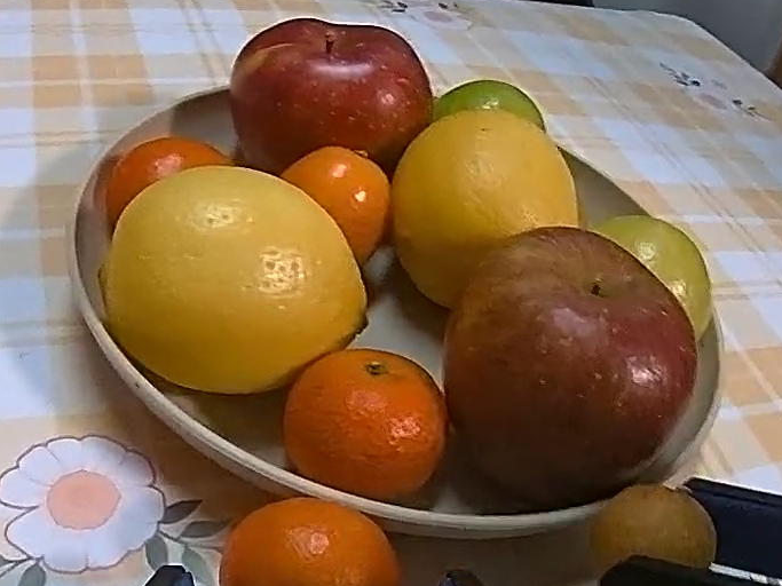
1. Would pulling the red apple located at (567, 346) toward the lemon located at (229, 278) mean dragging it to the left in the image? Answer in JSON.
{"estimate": "yes"}
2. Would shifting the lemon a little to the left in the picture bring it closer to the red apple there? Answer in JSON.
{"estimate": "no"}
